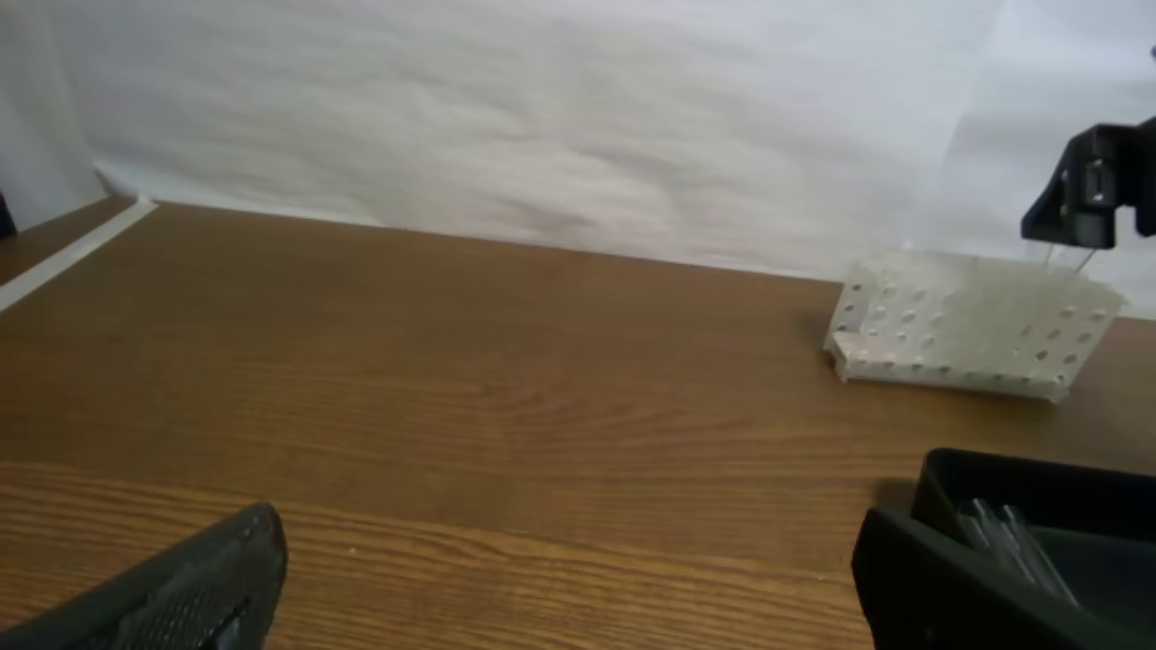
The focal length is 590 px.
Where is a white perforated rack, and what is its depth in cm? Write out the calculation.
Position in the image: (958, 322)
Edge pixels: (967, 389), (981, 259)
Apparent size = √((981 - 967)² + (389 - 259)²) = 131 px
Actual size ≈ 10.3 cm
Distance from the camera = focal length × actual size / apparent size = 590 × 10.3 / 131 = 46.4 cm
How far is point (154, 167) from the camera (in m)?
0.65
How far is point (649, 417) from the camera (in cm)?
40.2
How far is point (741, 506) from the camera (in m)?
0.34
